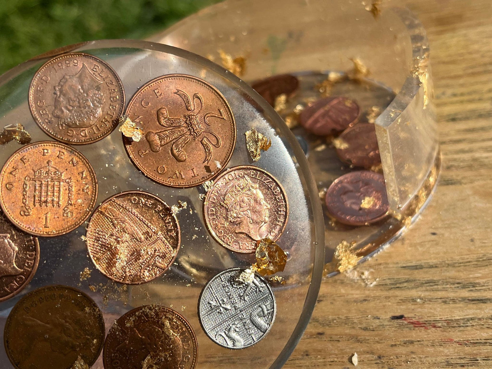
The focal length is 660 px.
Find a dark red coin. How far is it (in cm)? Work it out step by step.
Location: (358, 198)
Opposite edges: (326, 204), (385, 193)
Size in pixels = √((385 - 326)² + (204 - 193)²) = 60 px
Actual size ≈ 1.9 cm
Depth = focal length · actual size / size in pixels = 660 · 1.9 / 60 = 20.9 cm
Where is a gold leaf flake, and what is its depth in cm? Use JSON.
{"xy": [256, 143], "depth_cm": 17.4}
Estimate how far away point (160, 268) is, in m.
0.17
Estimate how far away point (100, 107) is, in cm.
17.1
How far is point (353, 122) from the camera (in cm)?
23.8
